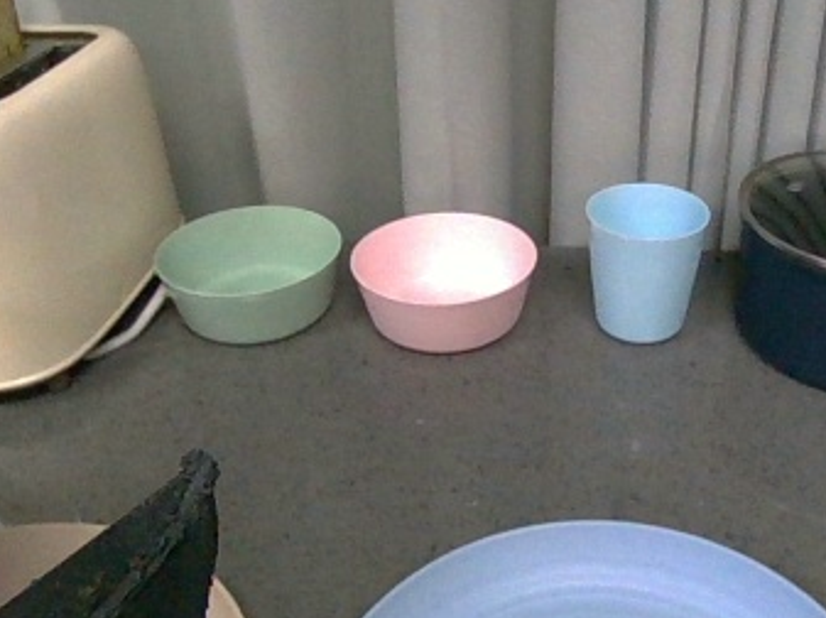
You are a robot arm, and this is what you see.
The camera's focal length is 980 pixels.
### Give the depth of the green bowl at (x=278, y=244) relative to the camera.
67.7 cm.

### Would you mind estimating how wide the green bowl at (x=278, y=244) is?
10.9 cm.

